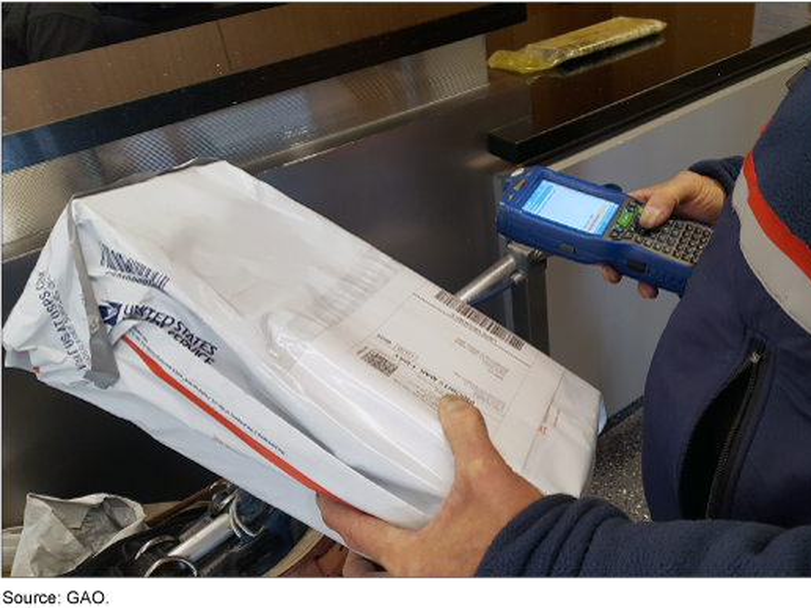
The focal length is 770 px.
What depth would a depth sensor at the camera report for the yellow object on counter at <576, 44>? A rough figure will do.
91 cm.
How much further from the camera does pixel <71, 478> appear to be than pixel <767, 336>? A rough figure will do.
Estimated 21 cm.
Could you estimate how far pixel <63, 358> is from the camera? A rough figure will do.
Its depth is about 43 cm.
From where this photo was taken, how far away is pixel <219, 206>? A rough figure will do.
Somewhere near 46 cm.
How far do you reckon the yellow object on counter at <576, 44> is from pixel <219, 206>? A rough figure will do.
~57 cm
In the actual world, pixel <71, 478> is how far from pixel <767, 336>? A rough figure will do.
Approximately 55 cm.
